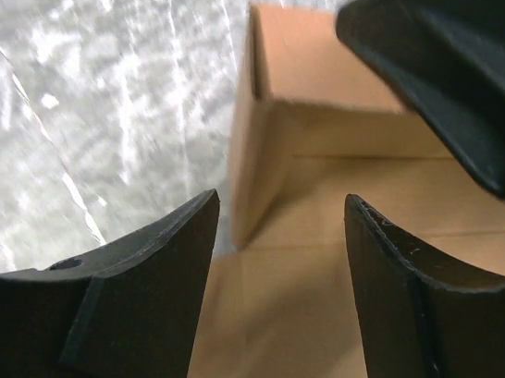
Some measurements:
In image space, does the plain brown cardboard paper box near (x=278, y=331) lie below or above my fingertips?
below
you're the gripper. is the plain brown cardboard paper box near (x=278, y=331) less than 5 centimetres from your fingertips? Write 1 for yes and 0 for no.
0
